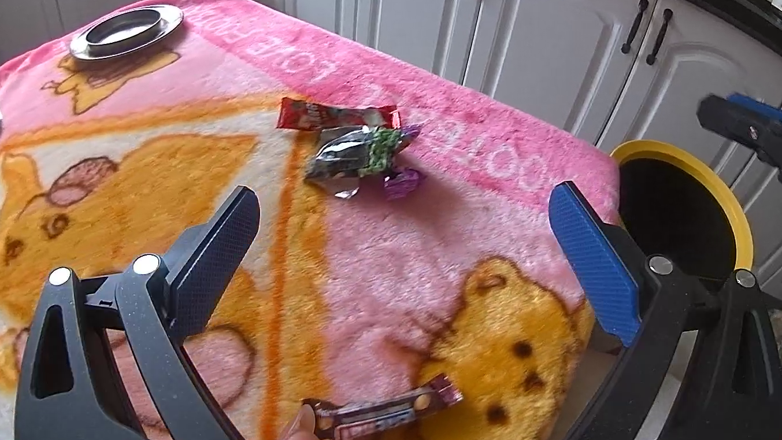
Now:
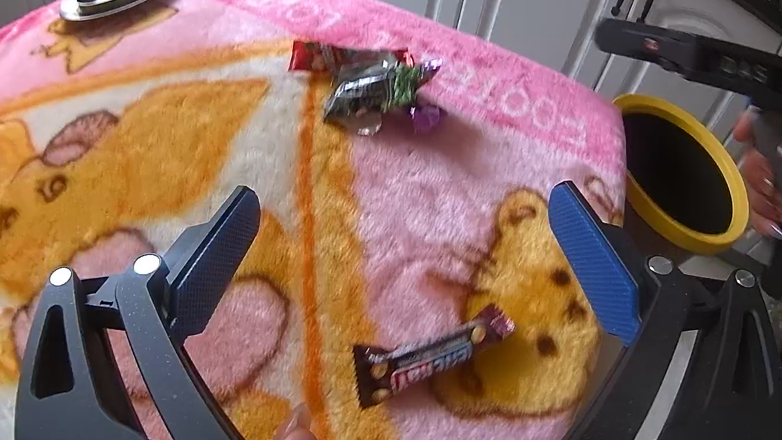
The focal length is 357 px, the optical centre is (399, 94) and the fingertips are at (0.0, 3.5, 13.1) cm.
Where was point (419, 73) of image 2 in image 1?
[397, 138]
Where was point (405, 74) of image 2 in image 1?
[383, 140]
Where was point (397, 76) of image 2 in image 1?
[374, 143]
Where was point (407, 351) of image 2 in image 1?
[353, 410]
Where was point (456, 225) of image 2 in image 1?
[421, 293]
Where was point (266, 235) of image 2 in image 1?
[240, 290]
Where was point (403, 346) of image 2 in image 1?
[350, 405]
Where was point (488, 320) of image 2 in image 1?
[435, 389]
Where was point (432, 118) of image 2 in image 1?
[408, 184]
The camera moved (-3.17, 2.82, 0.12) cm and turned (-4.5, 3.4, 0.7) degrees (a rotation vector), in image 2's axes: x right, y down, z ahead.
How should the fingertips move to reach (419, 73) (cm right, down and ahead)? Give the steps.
Same point in image 1: (397, 138)
Lens distortion: small
With the camera's turn undone = (397, 138) rotated by (4.5, -3.4, -0.7) degrees = (376, 110)
Parallax in x = 376 − 419 = -43 px
Pixels from centre = 376 − 399 = -23 px
Depth = (focal length × move right − pixels from centre × move ahead) ÷ parallax = (357 × (-3.17) − (-23) × 0.12) ÷ (-43) = (-1131.69 − (-2.76)) ÷ (-43) = -1128.93 ÷ (-43) = 26.3 cm
Right of the camera = (x − centre x) × depth ÷ focal length = (419 − 399) × 26.3 ÷ 357 = 1.5 cm
Down from the camera = (y − centre y) × depth ÷ focal length = (73 − 94) × 26.3 ÷ 357 = -1.5 cm
From the fingertips = (right, down, depth) − fingertips = (1.5, -1.5, 26.3) − (0.0, 3.5, 13.1) = (1.5, -5.0, 13.2) cm
Between the fingers? no
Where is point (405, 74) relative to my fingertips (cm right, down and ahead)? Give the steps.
Same point in image 1: (383, 140)
Lens distortion: small
With the camera's turn undone = (383, 140) rotated by (4.5, -3.4, -0.7) degrees = (362, 112)
Parallax in x = 362 − 405 = -43 px
Pixels from centre = 362 − 399 = -37 px
Depth = (focal length × move right − pixels from centre × move ahead) ÷ parallax = (357 × (-3.17) − (-37) × 0.12) ÷ (-43) = (-1131.69 − (-4.44)) ÷ (-43) = -1127.25 ÷ (-43) = 26.2 cm
Right of the camera = (x − centre x) × depth ÷ focal length = (405 − 399) × 26.2 ÷ 357 = 0.4 cm
Down from the camera = (y − centre y) × depth ÷ focal length = (74 − 94) × 26.2 ÷ 357 = -1.5 cm
From the fingertips = (right, down, depth) − fingertips = (0.4, -1.5, 26.2) − (0.0, 3.5, 13.1) = (0.4, -5.0, 13.1) cm
Between the fingers? no
